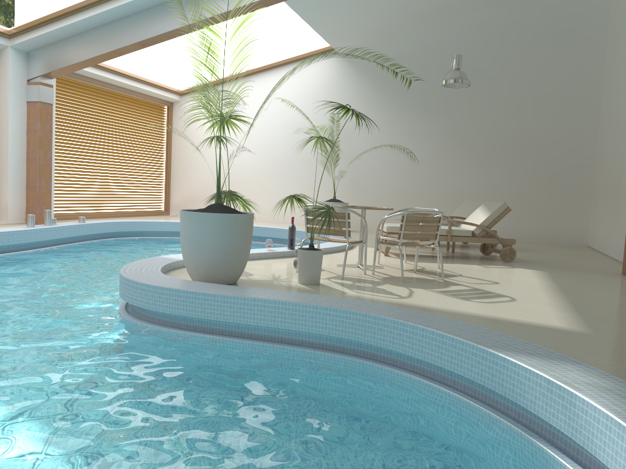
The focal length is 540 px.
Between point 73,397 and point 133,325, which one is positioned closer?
point 73,397

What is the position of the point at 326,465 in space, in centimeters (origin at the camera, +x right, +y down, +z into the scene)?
(5, 96, 226)

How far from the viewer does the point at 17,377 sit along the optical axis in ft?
10.0

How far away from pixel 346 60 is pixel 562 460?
1164 cm

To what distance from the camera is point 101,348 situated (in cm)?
366

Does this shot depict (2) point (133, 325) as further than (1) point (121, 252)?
No

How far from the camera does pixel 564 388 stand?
2393 mm

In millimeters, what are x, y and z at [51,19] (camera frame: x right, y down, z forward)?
(-4258, -3511, 8832)

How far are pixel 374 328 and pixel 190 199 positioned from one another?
37.7 feet

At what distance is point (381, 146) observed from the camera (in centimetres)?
1149

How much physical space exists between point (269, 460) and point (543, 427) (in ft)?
4.50

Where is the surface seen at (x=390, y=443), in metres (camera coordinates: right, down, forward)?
(0.36, 0.96, 2.49)

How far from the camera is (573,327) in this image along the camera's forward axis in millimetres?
3900

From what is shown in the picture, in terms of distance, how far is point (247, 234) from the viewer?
4.79 metres

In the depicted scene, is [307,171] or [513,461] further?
[307,171]

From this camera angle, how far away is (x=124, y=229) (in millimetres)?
10714

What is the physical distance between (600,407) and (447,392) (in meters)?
1.09

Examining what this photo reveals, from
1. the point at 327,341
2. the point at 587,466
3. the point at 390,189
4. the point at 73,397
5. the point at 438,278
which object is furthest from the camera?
the point at 390,189

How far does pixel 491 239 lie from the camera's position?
7805 mm

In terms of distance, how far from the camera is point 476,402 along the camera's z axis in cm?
303

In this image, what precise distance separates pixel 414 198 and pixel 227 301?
9130 mm

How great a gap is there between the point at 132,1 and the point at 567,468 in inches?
340

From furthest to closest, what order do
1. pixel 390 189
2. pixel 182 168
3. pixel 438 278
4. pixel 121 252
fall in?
pixel 182 168, pixel 390 189, pixel 121 252, pixel 438 278
